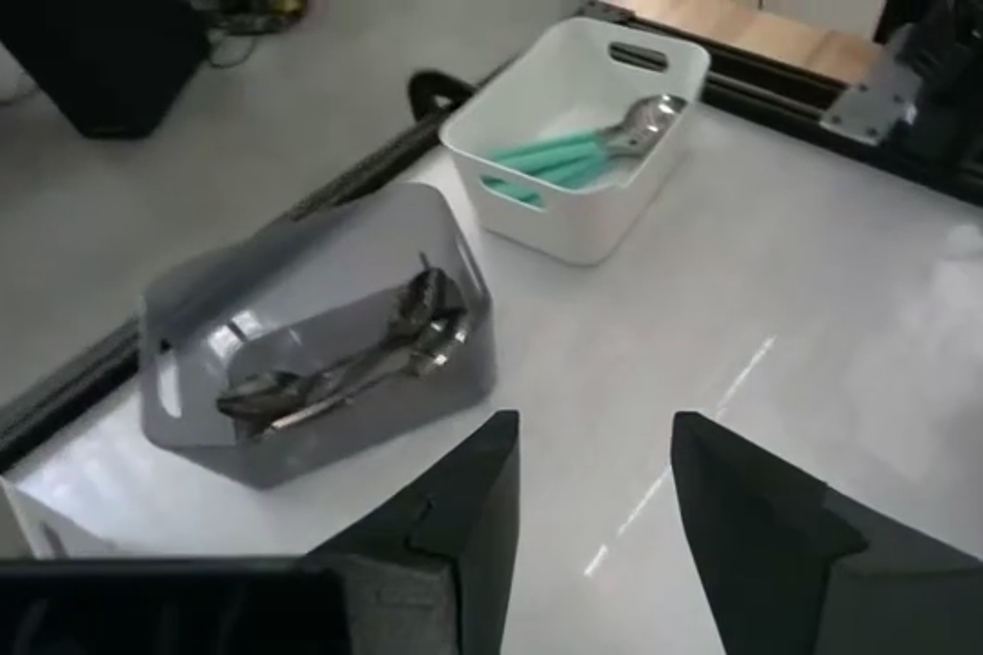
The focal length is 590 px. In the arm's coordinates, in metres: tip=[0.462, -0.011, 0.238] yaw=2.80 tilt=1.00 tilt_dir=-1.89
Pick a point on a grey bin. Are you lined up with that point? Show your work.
Grey bin: at (193, 312)
Going straight down, the gripper lands at: (585, 652)
Error right in the picture ≈ -0.268 m
Error up in the picture ≈ 0.213 m
Picture right, in the arm's axes = (cos(yaw), sin(yaw)) = (cos(2.80), sin(2.80)) = (-0.942, 0.335)
Picture up, in the arm's axes = (-sin(yaw), cos(yaw)) = (-0.335, -0.942)
Move = error right × picture right + error up × picture up = -0.268 × (-0.942, 0.335) + 0.213 × (-0.335, -0.942) = (0.181, -0.290) m
New position = tip + move = (0.462, -0.011) + (0.181, -0.290) = (0.643, -0.301) m
Length of the move = √(0.181² + (-0.290)²) = 0.342 m
Lined up (within 0.02 m)? 0.342 ≥ 0.02, so no
